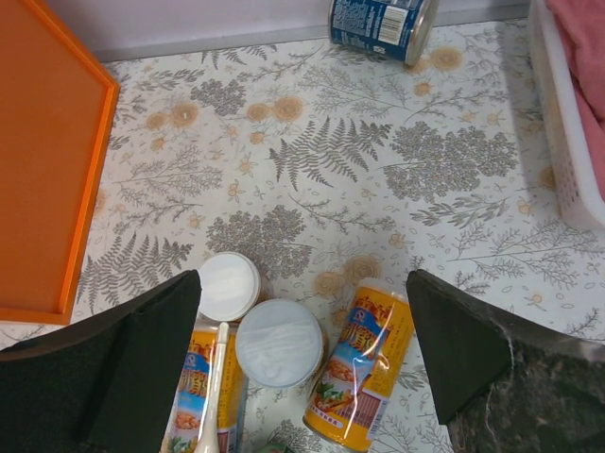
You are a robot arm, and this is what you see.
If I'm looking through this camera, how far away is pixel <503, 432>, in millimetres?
78 mm
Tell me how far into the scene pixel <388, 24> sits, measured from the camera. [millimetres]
424 mm
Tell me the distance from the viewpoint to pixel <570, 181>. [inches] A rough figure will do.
14 in
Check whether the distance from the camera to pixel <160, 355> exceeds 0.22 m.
no
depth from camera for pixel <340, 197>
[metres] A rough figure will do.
0.44 m
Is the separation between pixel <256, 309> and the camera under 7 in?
no
